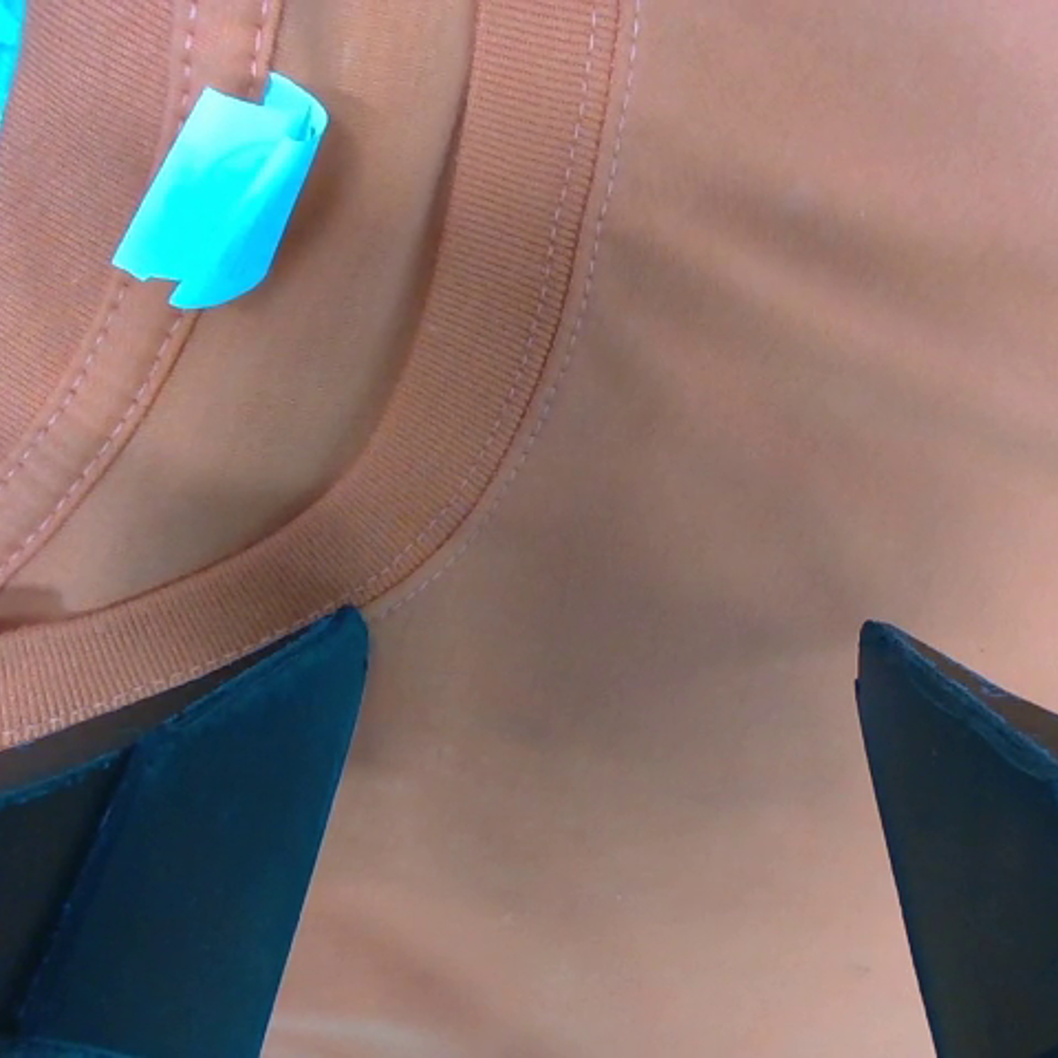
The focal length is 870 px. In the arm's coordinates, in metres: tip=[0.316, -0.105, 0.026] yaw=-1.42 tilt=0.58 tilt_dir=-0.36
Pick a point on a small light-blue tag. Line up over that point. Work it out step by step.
Small light-blue tag: pixel (206, 232)
Where the gripper would land: (584, 598)
Offset right in the picture ≈ -0.052 m
Offset up in the picture ≈ 0.067 m
Picture right, in the arm's axes = (cos(yaw), sin(yaw)) = (cos(-1.42), sin(-1.42)) = (0.150, -0.989)
Picture up, in the arm's axes = (-sin(yaw), cos(yaw)) = (0.989, 0.150)
Move = offset right · picture right + offset up · picture up = -0.052 · (0.150, -0.989) + 0.067 · (0.989, 0.150) = (0.058, 0.061) m
Goal = tip + move = (0.316, -0.105) + (0.058, 0.061) = (0.374, -0.044) m
Length of the move = √(0.058² + 0.061²) = 0.084 m
Already lined up (within 0.02 m)? 0.084 ≥ 0.02, so no
